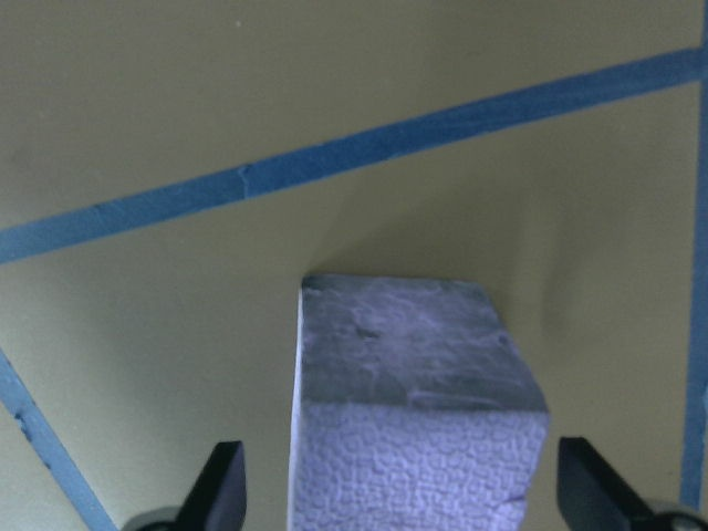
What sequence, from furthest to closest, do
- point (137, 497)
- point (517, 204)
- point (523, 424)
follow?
point (137, 497), point (517, 204), point (523, 424)

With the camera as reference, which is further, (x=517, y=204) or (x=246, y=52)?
(x=517, y=204)

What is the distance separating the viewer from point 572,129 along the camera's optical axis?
151 millimetres

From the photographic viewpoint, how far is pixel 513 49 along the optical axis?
141 millimetres

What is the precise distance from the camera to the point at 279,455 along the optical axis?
192mm

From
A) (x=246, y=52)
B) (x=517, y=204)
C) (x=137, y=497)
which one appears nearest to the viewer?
(x=246, y=52)

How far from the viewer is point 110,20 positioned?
0.423 ft

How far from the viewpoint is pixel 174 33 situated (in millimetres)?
132

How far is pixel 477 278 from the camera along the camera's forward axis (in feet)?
0.555

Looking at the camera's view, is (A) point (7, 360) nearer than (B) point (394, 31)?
No

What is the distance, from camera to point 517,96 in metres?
0.146

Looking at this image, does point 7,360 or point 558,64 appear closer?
point 558,64

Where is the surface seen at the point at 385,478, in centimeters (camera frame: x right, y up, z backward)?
(0.6, -5.0, -11.7)

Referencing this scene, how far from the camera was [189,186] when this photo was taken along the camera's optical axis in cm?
14.8

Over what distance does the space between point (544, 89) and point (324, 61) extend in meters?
0.063

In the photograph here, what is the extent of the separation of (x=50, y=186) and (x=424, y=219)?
0.357 ft

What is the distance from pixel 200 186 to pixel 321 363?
0.213 feet

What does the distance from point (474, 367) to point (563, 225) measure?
6.5 cm

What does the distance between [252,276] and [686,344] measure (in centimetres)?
15.9

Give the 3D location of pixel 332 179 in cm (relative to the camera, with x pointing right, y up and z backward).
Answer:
(-0.8, 2.4, -15.1)

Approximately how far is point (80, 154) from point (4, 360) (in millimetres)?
76

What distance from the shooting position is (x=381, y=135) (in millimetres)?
147

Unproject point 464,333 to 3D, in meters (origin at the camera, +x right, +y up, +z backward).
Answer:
(0.029, -0.020, -0.141)
